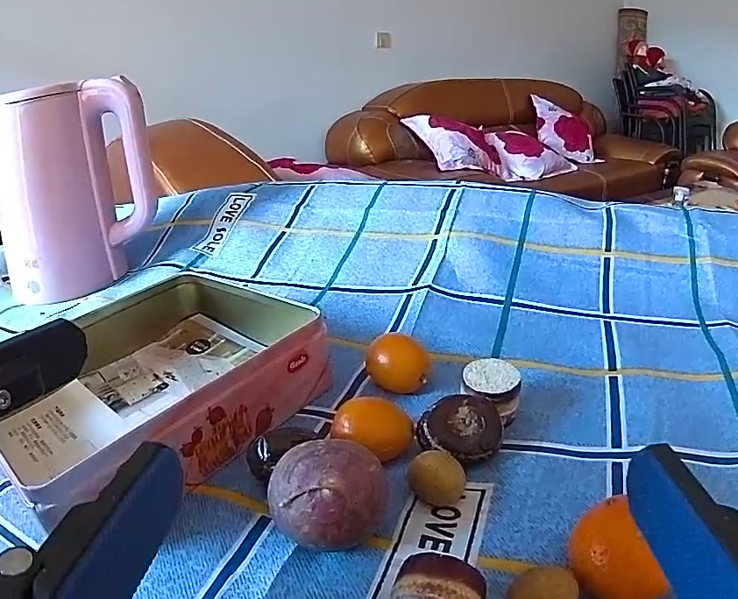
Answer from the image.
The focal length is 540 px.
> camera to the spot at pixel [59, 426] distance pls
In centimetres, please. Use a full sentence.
From where the picture was taken, the spot at pixel [59, 426] is about 29.3 centimetres away.
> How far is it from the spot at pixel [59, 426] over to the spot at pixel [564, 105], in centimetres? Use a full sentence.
Measured point to point, the spot at pixel [59, 426] and the spot at pixel [564, 105] are 352.4 centimetres apart.
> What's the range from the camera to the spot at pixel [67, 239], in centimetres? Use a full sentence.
The depth of the spot at pixel [67, 239] is 47.4 centimetres.
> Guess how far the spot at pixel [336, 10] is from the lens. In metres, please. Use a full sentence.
From the lens, the spot at pixel [336, 10] is about 2.520 metres away.
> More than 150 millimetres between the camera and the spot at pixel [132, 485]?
Nope
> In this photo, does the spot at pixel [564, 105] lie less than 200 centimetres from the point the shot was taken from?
Nope
